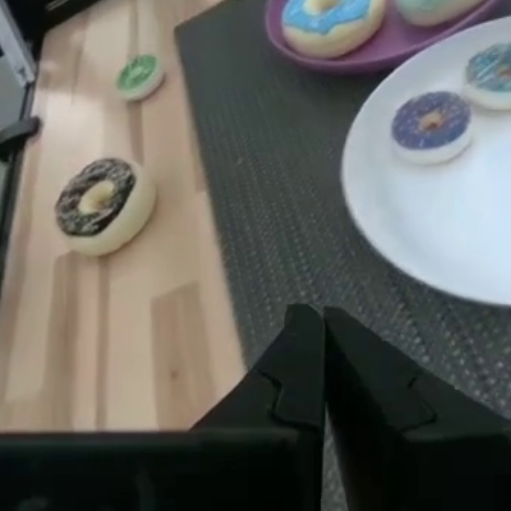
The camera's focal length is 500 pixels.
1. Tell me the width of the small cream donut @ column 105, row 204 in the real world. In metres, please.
0.072m
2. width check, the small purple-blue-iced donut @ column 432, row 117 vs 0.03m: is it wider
yes
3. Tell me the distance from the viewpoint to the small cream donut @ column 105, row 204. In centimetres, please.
36.7cm
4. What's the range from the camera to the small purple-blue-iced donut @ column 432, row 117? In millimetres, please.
296mm
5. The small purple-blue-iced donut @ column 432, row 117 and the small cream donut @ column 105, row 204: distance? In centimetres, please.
23.5cm
